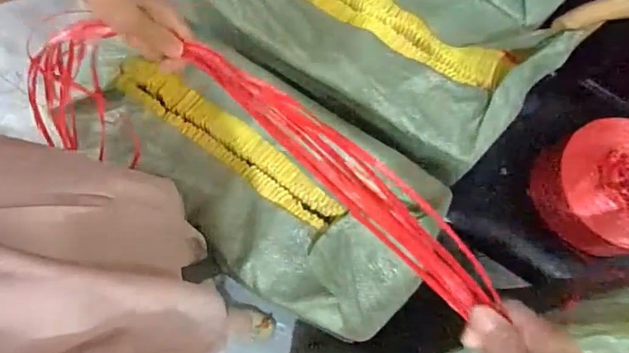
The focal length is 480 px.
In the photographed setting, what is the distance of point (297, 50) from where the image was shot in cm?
67.9

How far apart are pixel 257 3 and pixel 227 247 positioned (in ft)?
1.180

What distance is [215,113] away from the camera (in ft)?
2.116

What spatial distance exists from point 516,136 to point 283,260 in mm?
649

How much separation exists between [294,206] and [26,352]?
1.453 feet

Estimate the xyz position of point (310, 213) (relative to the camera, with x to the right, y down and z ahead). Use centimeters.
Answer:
(-0.6, 4.9, 63.2)

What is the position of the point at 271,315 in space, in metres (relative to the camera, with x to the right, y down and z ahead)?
(-0.119, 0.380, 1.294)

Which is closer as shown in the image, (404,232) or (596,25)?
(404,232)

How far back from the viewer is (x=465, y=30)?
69.9cm

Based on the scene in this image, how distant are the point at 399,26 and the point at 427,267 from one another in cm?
44.4

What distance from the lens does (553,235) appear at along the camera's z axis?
3.194ft

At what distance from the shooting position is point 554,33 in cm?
61.0

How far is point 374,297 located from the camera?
1.961ft

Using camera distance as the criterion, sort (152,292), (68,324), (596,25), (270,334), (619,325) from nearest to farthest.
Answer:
(68,324) < (152,292) < (619,325) < (596,25) < (270,334)

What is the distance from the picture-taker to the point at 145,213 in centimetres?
33.5

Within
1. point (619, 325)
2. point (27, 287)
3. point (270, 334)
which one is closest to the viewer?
point (27, 287)

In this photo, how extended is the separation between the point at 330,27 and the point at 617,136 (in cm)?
61.2

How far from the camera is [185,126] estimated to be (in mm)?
648

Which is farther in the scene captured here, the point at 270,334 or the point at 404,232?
the point at 270,334

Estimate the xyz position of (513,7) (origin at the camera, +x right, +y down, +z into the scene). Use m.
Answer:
(0.289, -0.247, 0.711)

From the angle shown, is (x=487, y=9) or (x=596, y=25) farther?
(x=596, y=25)

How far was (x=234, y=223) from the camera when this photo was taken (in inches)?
23.76

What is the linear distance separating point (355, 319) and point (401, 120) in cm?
27.0
